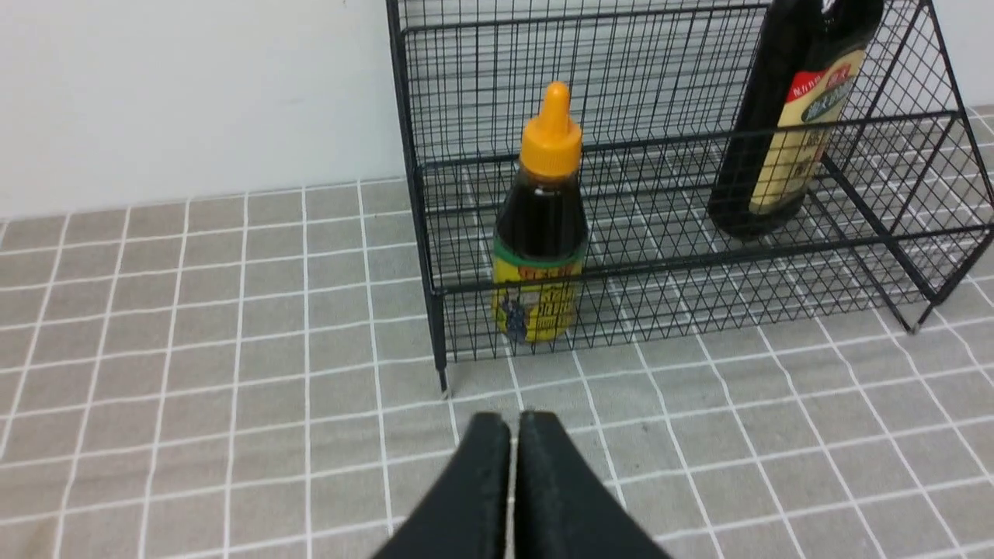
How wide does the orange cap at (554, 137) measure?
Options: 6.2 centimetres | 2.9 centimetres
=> 2.9 centimetres
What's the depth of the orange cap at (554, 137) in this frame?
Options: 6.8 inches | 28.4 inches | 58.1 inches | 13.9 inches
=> 13.9 inches
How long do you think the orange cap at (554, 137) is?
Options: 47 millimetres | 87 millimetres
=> 47 millimetres
